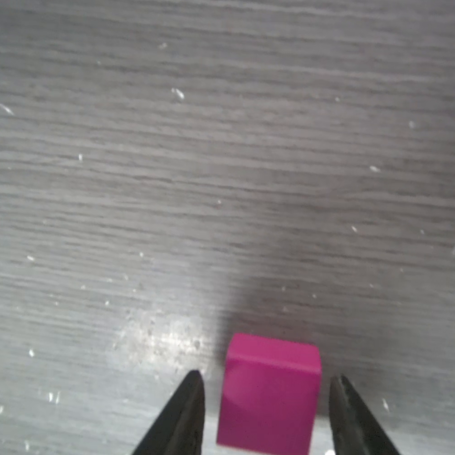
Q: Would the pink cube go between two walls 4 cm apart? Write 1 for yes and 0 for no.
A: 1
